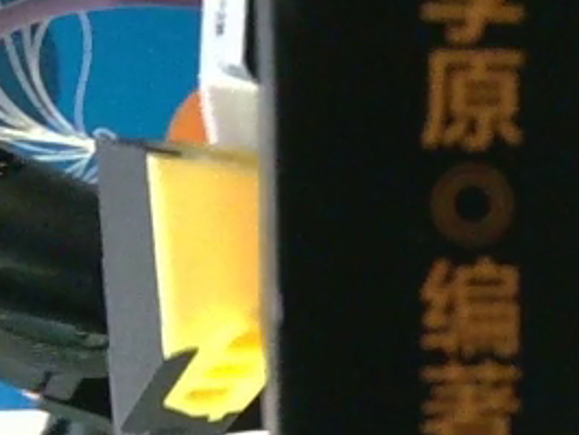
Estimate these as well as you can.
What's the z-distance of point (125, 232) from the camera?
16.2 centimetres

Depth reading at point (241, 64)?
22.9 centimetres

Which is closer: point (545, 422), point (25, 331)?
point (545, 422)

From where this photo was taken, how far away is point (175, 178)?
14.9 centimetres

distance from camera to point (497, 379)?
4.5 centimetres

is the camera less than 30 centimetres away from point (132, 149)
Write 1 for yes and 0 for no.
1

